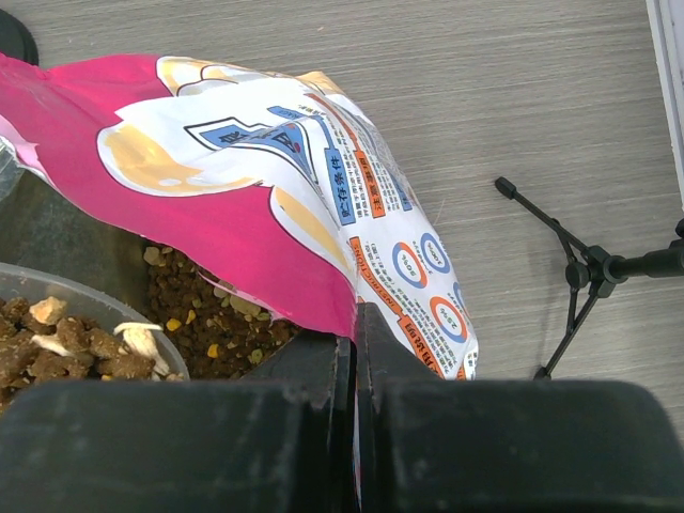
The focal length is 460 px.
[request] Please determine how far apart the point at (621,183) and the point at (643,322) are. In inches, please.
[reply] About 5.3 in
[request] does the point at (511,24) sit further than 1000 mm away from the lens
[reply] No
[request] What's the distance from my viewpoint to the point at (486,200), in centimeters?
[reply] About 43.3 cm
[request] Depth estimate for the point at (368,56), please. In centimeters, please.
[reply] About 45.0 cm
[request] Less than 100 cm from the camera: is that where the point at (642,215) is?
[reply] Yes
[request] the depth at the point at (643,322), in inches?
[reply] About 16.5 in
